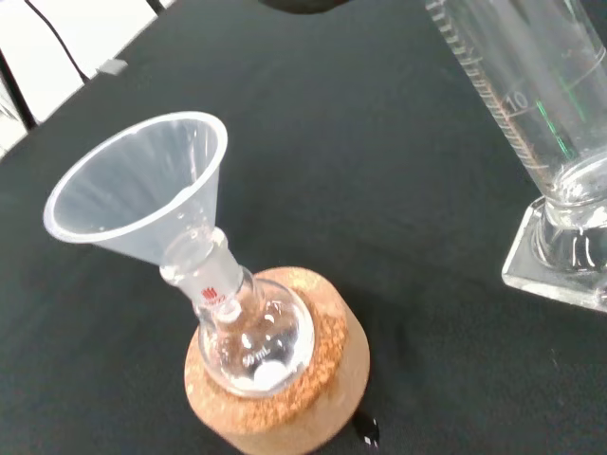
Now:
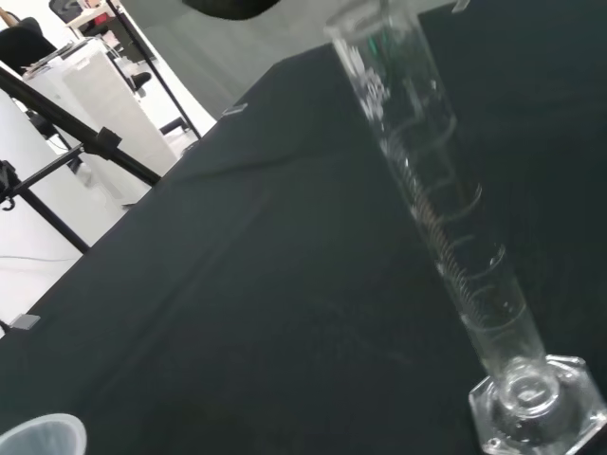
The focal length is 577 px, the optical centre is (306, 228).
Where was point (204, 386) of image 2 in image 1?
[304, 145]
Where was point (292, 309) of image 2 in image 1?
[407, 78]
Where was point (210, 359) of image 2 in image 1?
[310, 120]
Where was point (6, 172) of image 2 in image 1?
out of view
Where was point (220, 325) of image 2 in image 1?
[323, 88]
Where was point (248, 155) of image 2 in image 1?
out of view
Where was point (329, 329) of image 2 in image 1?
[449, 101]
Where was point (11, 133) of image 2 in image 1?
out of view
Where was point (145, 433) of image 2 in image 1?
[242, 181]
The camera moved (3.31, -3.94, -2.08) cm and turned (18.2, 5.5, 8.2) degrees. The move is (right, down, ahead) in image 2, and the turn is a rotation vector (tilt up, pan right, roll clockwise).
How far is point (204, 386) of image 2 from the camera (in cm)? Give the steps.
Match in image 1: (304, 145)
Lens distortion: small
Without the rotation = (304, 145) rotated by (-18.2, -5.5, -8.2) degrees = (249, 335)
Parallax in y = 335 - 386 = -51 px
Pixels from centre = 335 - 228 = 107 px
Depth = (focal length * move down - pixels from centre * move ahead) / parallax = (577 * (-3.94) - 107 * (-2.08)) / (-51) = (-2273.38 - (-222.56)) / (-51) = -2050.82 / (-51) = 40.2 cm
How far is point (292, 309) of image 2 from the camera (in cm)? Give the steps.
Match in image 1: (407, 78)
Lens distortion: small
Without the rotation = (407, 78) rotated by (-18.2, -5.5, -8.2) degrees = (340, 256)
Parallax in y = 256 - 309 = -53 px
Pixels from centre = 256 - 228 = 28 px
Depth = (focal length * move down - pixels from centre * move ahead) / parallax = (577 * (-3.94) - 28 * (-2.08)) / (-53) = (-2273.38 - (-58.24)) / (-53) = -2215.14 / (-53) = 41.8 cm
